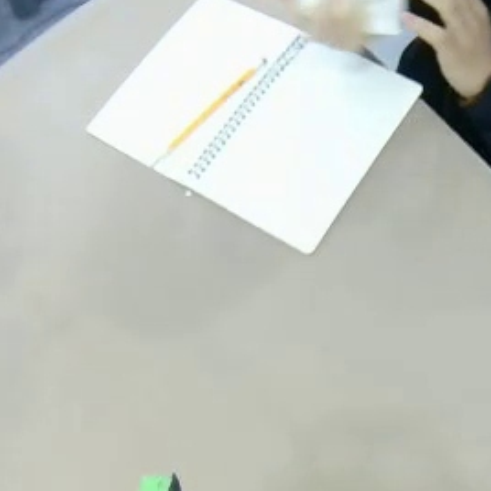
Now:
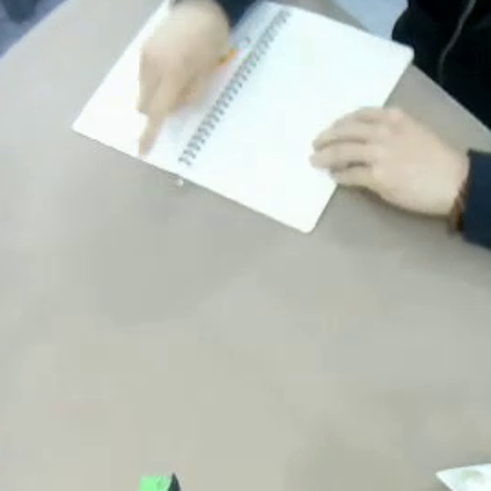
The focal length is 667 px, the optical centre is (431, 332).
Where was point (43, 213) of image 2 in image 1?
[50, 213]
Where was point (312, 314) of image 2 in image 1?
[309, 331]
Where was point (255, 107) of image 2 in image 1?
[265, 127]
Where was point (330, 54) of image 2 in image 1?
[341, 81]
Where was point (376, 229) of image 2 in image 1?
[375, 254]
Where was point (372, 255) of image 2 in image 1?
[370, 279]
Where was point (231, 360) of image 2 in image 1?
[229, 370]
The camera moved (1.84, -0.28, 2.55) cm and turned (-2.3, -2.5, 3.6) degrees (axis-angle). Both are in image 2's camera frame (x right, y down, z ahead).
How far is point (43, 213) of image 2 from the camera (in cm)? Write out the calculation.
Same point in image 1: (50, 213)
Lens distortion: too large to triangulate
Depth ≈ 56.3 cm
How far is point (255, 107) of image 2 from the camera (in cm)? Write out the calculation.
Same point in image 1: (265, 127)
Lens distortion: too large to triangulate
Depth ≈ 58.7 cm
